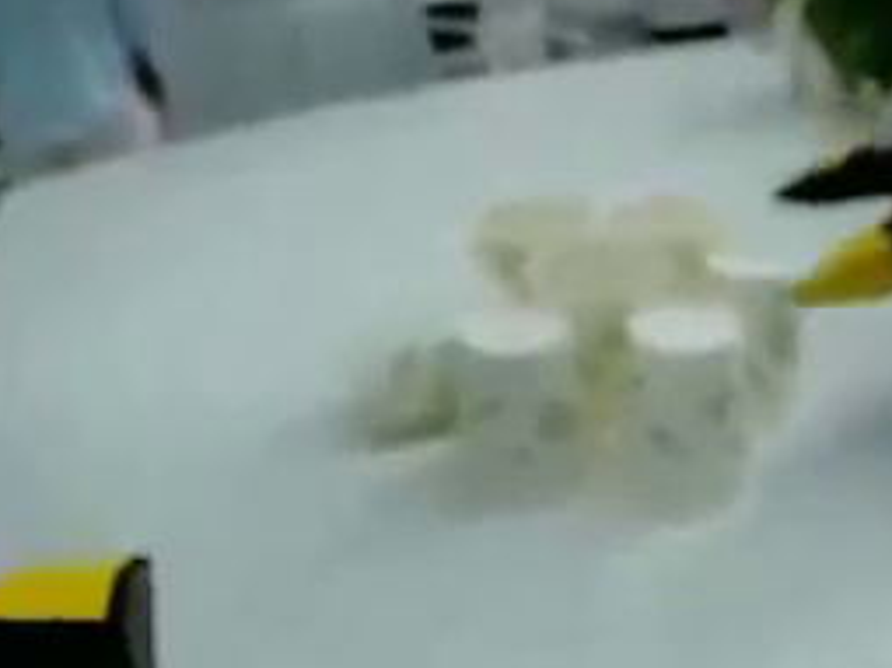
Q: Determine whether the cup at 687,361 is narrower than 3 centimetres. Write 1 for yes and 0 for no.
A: 0
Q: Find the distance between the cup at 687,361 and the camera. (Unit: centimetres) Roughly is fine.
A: 29 centimetres
